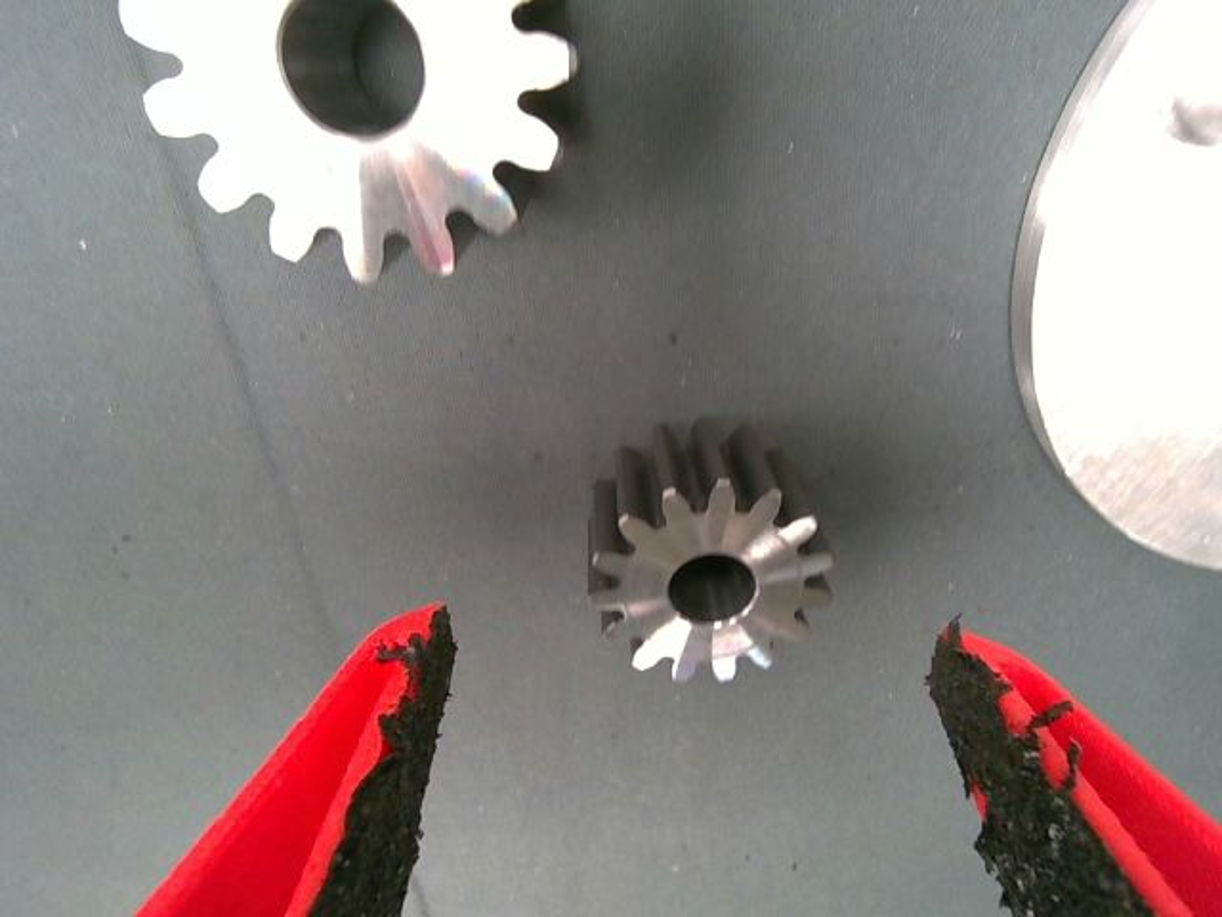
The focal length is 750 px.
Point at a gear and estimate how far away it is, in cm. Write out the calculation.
Location: (711, 558)
Opposite edges: (711, 423), (711, 665)
Apparent span = 665 − 423 = 242 px
Real span ≈ 4.6 cm
Depth = focal length × real span / apparent span = 750 × 4.6 / 242 = 14.3 cm
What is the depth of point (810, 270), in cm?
13.1
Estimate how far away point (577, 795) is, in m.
0.194
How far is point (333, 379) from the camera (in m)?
0.137
